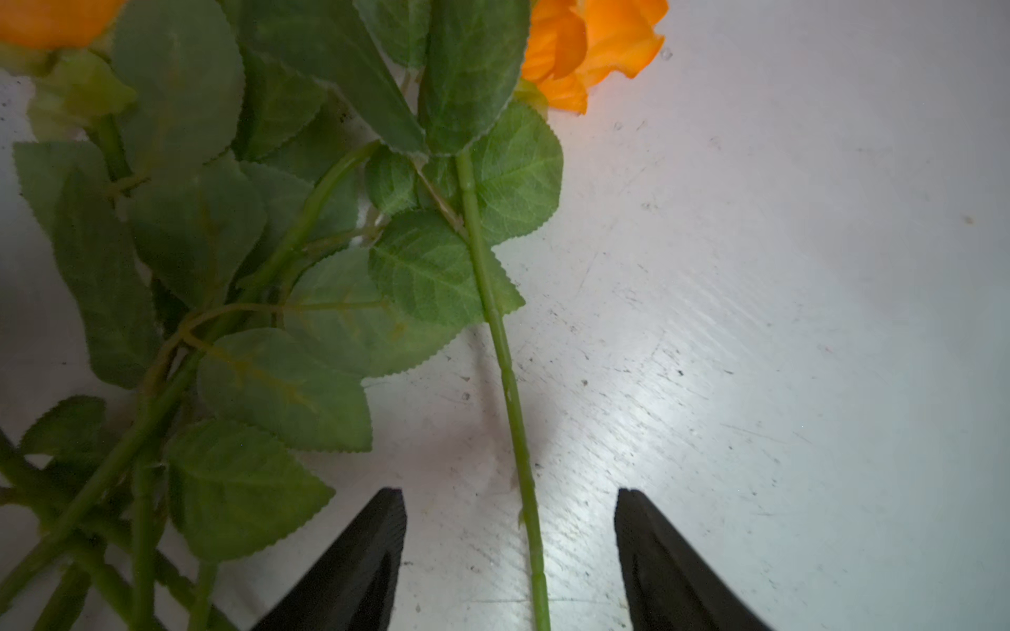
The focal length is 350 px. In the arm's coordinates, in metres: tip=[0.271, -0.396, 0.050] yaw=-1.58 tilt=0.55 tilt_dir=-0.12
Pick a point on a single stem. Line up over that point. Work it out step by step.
Single stem: at (505, 382)
Going straight down, the gripper lands at: (499, 463)
Gap right in the picture: about 0.002 m
Gap up in the picture: about 0.029 m
Picture right, in the arm's axes = (cos(yaw), sin(yaw)) = (cos(-1.58), sin(-1.58)) = (-0.009, -1.000)
Picture up, in the arm's axes = (-sin(yaw), cos(yaw)) = (1.000, -0.009)
Move = gap right * picture right + gap up * picture up = 0.002 * (-0.009, -1.000) + 0.029 * (1.000, -0.009) = (0.029, -0.002) m
New position = tip + move = (0.271, -0.396) + (0.029, -0.002) = (0.300, -0.398) m
Distance to move = sqrt(0.029^2 + (-0.002)^2) = 0.029 m
Lined up already (within 0.02 m)? 0.029 >= 0.02, so no
